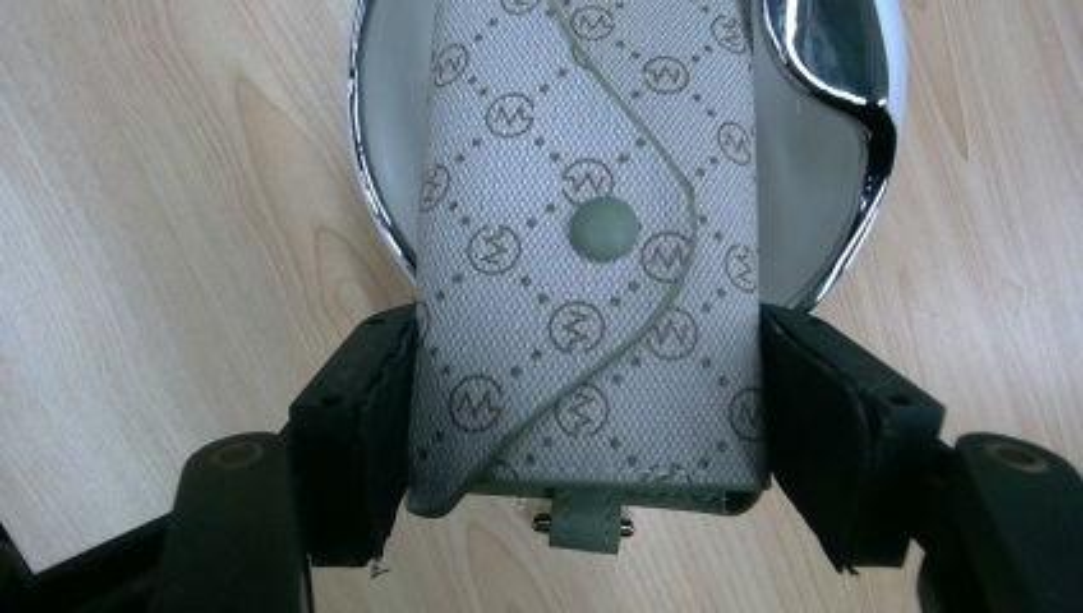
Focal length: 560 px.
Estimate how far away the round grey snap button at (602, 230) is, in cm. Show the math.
True size ≈ 1.0 cm
Opposite edges: (589, 259), (618, 200)
Size in pixels = √((618 − 589)² + (259 − 200)²) = 66 px
Depth = focal length × true size ÷ size in pixels = 560 × 1.0 ÷ 66 = 8.5 cm
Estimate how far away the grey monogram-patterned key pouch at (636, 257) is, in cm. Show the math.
True size ≈ 5.2 cm
Opposite edges: (420, 257), (754, 257)
Size in pixels = 754 − 420 = 334 px
Depth = focal length × true size ÷ size in pixels = 560 × 5.2 ÷ 334 = 8.7 cm
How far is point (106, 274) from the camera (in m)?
0.182
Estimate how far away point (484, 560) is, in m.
0.218
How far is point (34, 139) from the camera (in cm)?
17.5
